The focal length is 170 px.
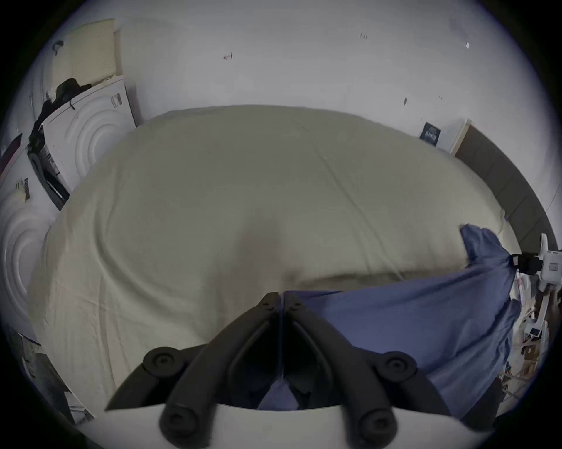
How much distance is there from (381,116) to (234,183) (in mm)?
966

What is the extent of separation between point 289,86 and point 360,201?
2.484ft

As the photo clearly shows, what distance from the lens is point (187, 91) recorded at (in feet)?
2.035

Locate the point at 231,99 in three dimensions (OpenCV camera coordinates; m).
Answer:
(-0.261, -0.661, 0.690)

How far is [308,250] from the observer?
203mm

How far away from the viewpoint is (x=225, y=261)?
0.610 feet

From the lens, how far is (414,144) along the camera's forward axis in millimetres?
596

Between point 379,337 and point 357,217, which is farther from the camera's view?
point 357,217

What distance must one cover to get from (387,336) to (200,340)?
0.209 m

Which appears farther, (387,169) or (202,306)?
(387,169)

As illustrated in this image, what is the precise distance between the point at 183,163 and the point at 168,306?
0.950 ft

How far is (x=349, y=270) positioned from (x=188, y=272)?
194 mm

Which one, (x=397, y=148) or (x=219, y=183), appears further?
(x=397, y=148)

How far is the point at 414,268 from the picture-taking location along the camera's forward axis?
0.631 feet

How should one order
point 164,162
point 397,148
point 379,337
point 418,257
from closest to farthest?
1. point 379,337
2. point 418,257
3. point 164,162
4. point 397,148

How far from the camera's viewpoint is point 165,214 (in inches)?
8.61

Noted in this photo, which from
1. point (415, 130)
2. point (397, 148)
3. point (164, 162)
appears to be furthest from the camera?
point (415, 130)

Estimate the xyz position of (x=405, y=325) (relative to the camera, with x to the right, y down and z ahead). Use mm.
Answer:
(157, 127, 146)

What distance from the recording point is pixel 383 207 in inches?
10.31

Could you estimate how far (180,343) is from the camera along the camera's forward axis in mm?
124

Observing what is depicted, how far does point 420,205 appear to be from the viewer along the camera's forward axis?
0.282m

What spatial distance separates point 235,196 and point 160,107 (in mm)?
1012

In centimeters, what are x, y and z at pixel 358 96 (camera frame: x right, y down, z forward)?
(41.1, -68.0, 64.8)
